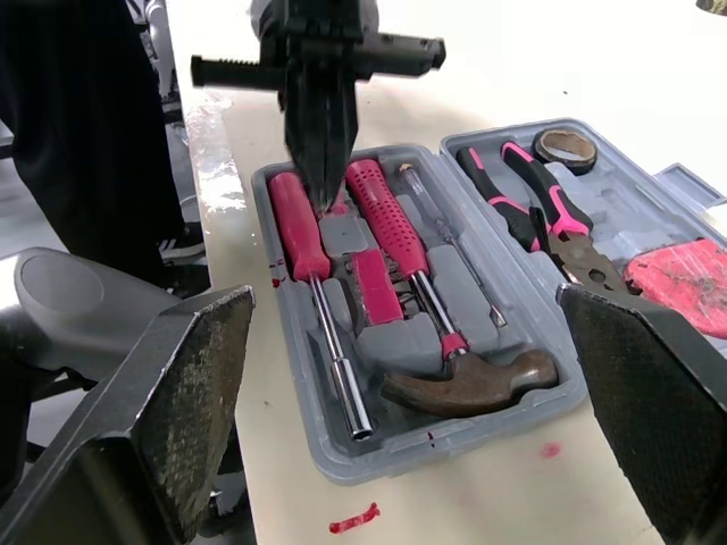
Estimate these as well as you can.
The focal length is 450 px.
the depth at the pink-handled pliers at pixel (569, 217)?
Approximately 10.0 in.
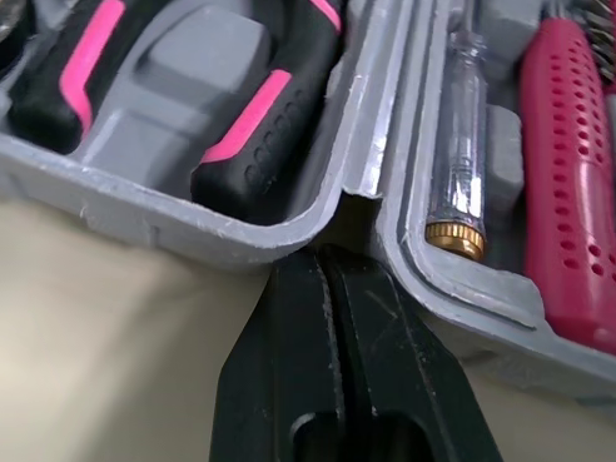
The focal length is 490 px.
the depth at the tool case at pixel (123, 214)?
Approximately 3.0 in.
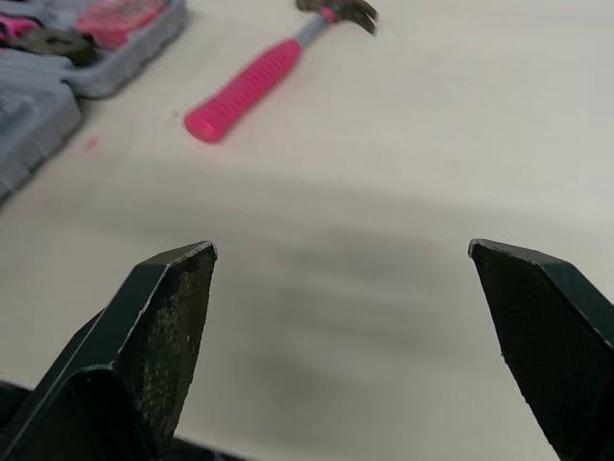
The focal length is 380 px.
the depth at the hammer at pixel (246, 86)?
Approximately 8.9 in.
